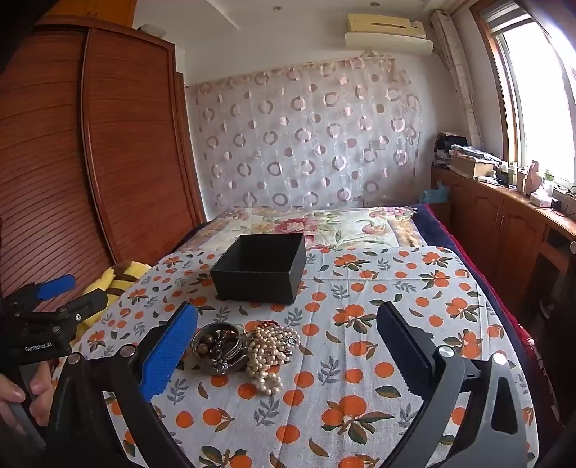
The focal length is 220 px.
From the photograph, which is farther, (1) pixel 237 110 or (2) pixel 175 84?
(1) pixel 237 110

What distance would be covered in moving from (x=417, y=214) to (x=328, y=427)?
1375 mm

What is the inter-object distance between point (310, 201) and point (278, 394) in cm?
213.3

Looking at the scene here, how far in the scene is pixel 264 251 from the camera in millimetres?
423

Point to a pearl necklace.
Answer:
(268, 354)

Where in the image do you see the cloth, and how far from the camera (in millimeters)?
(360, 360), 213 millimeters

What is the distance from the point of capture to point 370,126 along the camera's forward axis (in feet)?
5.835

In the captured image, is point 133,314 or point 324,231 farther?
point 324,231

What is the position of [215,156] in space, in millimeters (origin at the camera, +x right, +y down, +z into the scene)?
(-765, -932, 2165)

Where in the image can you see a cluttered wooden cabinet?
(504, 215)

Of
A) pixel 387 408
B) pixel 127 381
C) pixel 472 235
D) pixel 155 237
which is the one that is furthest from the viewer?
pixel 472 235

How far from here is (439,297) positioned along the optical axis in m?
0.267

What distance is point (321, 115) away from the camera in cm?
182.6

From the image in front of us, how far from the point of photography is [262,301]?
1.068 feet

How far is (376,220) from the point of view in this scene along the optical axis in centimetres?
123.6

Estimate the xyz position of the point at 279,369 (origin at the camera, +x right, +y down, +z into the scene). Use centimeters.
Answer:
(-0.9, 14.1, 21.9)

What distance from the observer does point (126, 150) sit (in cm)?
80.7

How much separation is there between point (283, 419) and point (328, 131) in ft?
7.066

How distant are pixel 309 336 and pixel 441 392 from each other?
22.7cm

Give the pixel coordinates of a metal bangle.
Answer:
[215, 345]

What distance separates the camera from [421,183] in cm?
188.1
